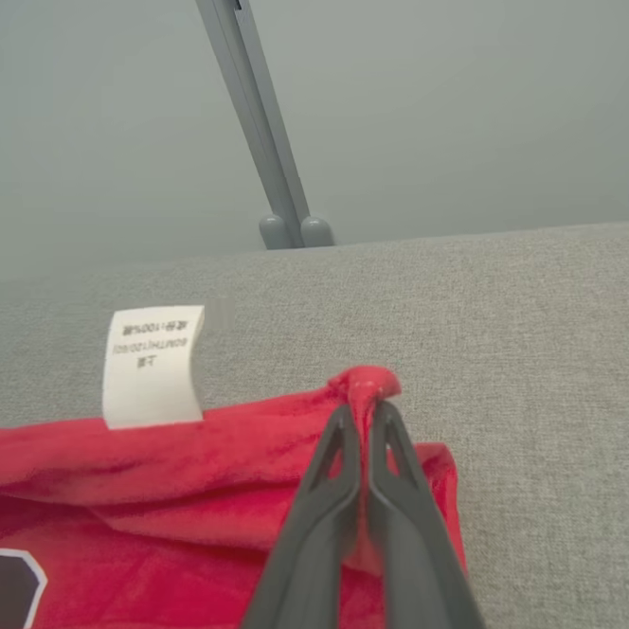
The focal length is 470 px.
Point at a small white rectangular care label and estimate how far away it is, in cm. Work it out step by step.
Location: (152, 334)
Edges: (152, 307), (152, 424)
Apparent size = 424 - 307 = 117 px
True size ≈ 3.0 cm
Depth = focal length × true size / apparent size = 470 × 3.0 / 117 = 12.1 cm
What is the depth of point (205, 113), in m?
0.546
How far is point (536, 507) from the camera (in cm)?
15.4
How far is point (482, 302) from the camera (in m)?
0.239
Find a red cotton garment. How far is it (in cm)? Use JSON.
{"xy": [72, 536], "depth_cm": 16.1}
